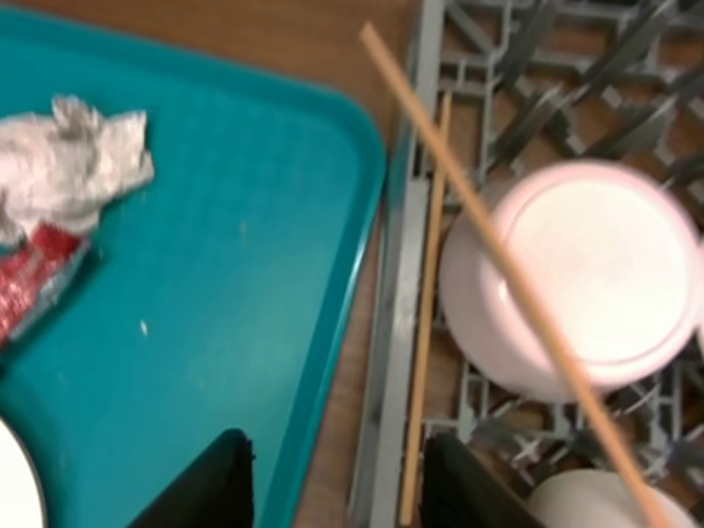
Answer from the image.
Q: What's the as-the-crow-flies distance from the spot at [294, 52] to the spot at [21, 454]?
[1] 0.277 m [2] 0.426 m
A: 1
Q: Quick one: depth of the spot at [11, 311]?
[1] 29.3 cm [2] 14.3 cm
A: 1
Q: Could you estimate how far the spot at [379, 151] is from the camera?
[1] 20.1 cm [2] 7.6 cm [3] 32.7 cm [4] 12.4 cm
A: 3
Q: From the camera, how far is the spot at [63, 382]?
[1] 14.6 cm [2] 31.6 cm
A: 2
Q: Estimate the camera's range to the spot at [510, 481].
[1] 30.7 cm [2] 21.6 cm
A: 1
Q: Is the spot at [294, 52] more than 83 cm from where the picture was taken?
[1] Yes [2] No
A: 2
